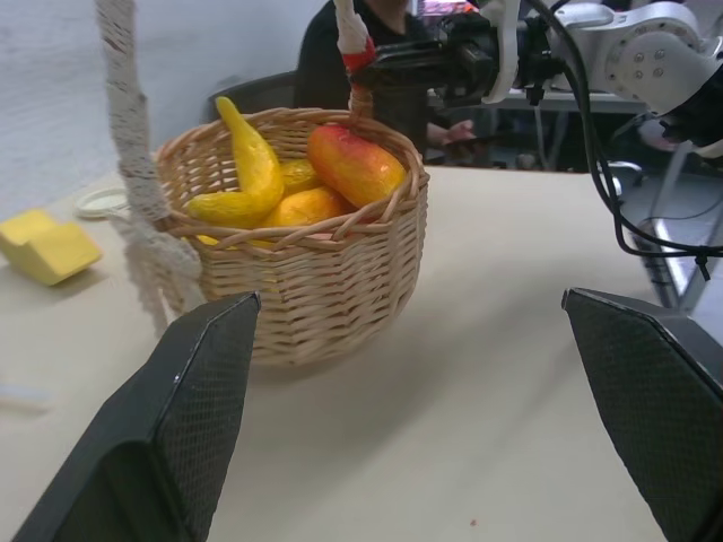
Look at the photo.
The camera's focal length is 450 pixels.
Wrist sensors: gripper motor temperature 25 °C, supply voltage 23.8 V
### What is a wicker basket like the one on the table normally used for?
Holding or carrying things

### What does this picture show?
It shows a robot gripper's view of a wicker basket of yellow and reddish produce on a pale table, with another robot arm nearby.

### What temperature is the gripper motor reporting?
25 °C

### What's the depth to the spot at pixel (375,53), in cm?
31.4cm

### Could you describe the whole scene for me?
A wicker basket holding yellow and reddish-orange produce sits on a pale tabletop, with a yellow block and a round whitish object to its left. Two dark gripper fingers reach in from the bottom of the view, and another robot arm with black cables is at the upper right. A person in dark clothing is partly visible in the background.

